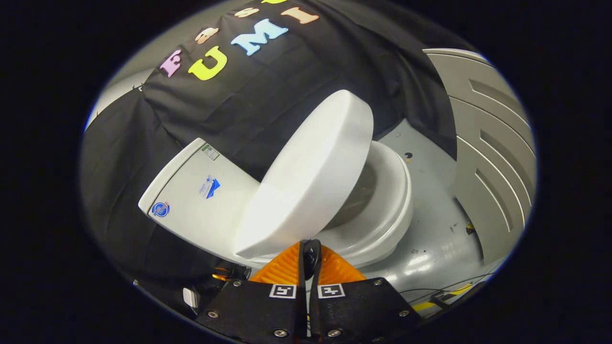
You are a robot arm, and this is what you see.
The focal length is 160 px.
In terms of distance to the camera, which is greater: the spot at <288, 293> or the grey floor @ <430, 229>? the grey floor @ <430, 229>
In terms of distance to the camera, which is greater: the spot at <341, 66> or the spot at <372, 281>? the spot at <341, 66>
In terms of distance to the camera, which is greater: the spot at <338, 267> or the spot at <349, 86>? the spot at <349, 86>
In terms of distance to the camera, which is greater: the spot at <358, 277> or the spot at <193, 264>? the spot at <193, 264>
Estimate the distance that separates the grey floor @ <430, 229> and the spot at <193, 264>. 137.3 centimeters
